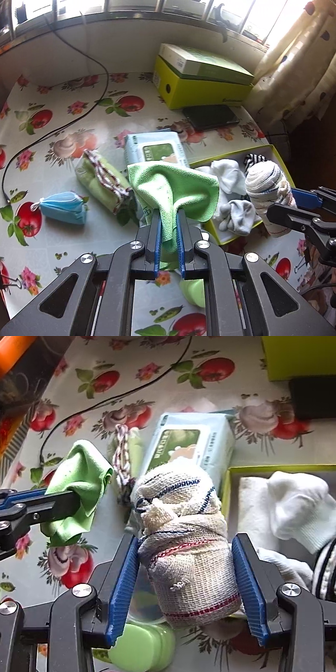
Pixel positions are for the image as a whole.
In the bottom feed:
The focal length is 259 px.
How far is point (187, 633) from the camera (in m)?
0.237
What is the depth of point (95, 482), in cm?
17.3
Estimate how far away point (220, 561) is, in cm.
10.5
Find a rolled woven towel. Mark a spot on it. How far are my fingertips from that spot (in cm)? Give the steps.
Where the fingertips would meet: at (185, 544), depth: about 12.9 cm
Rolled woven towel: at (184, 546), depth: about 10.4 cm
Forward = object depth - fingertip depth = 10.4 - 12.9 = -2.5 cm
Right of the fingertips: about -0.1 cm
Down from the fingertips: about -0.7 cm
Distance = sqrt(forward^2 + right^2 + down^2) = sqrt((-2.5)^2 + (-0.1)^2 + (-0.7)^2) = 2.6 cm
